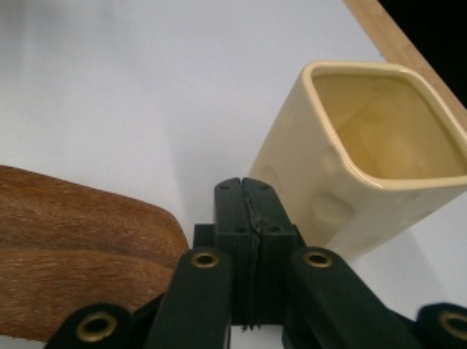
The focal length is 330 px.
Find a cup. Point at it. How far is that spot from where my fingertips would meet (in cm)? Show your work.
Where the fingertips would meet: pixel (238, 203), depth ≈ 11.2 cm
Cup: pixel (369, 156), depth ≈ 22.5 cm
Forward = object depth - fingertip depth = 22.5 - 11.2 = 11.3 cm
Right of the fingertips ≈ 9.8 cm
Down from the fingertips ≈ -2.5 cm
Straight-line distance = √(forward² + right² + down²) = √(11.3² + 9.8² + (-2.5)²) = 15.2 cm
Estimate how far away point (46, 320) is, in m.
0.151
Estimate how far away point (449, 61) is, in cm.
126.9
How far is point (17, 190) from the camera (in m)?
0.170
